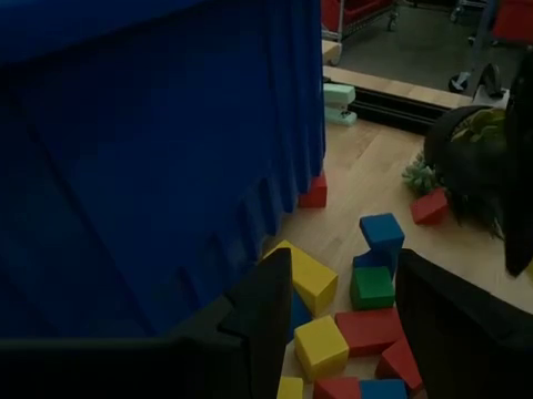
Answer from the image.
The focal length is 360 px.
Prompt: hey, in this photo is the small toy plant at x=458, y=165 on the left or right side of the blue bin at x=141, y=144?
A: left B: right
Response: B

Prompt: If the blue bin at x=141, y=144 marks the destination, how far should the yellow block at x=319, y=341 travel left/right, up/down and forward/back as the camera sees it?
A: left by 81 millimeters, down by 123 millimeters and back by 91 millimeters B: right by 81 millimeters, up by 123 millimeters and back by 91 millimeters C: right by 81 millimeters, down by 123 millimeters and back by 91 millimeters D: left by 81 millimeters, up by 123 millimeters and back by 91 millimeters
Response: D

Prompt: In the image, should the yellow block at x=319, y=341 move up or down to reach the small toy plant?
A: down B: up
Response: B

